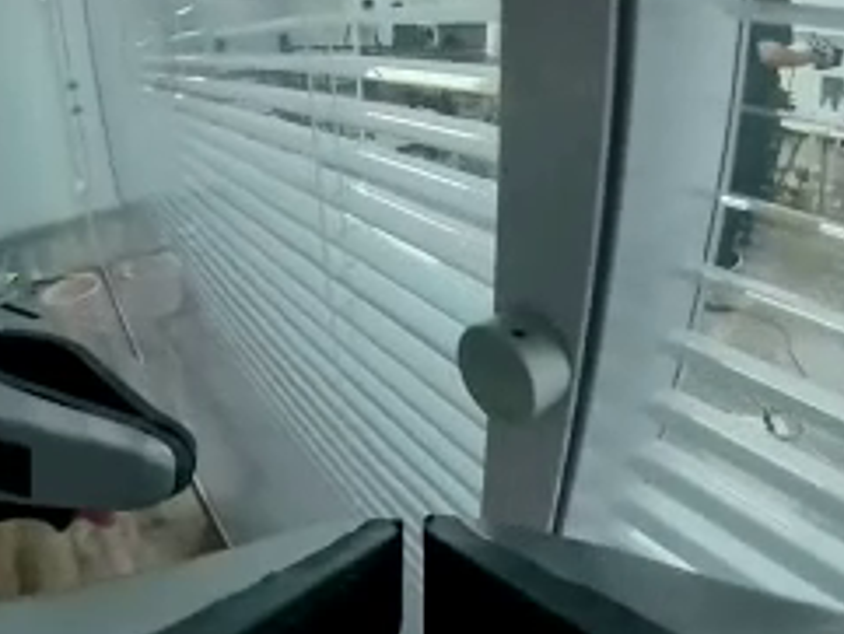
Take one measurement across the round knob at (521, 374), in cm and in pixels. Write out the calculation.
Real size ≈ 2.9 cm
Endpoints: (495, 321), (542, 415)
Size in the image = √((542 - 495)² + (415 - 321)²) = 105 px
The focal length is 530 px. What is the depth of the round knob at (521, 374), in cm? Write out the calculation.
Distance = focal length × real size / size in the image = 530 × 2.9 / 105 = 14.6 cm
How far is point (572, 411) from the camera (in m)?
0.15
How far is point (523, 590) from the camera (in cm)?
7.4
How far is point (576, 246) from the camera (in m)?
0.13
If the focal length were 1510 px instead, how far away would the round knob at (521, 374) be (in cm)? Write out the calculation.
Distance = focal length × real size / size in the image = 1510 × 2.9 / 105 = 41.7 cm
